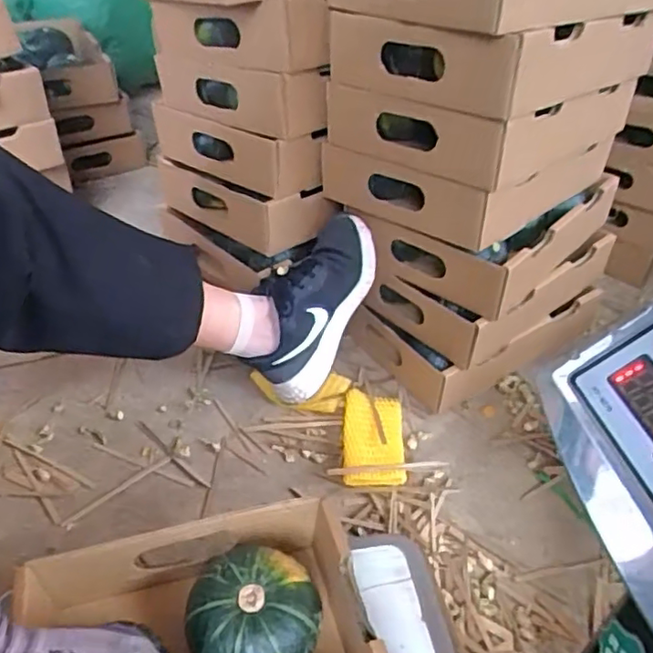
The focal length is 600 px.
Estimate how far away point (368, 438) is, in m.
0.670
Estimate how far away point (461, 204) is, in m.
0.686
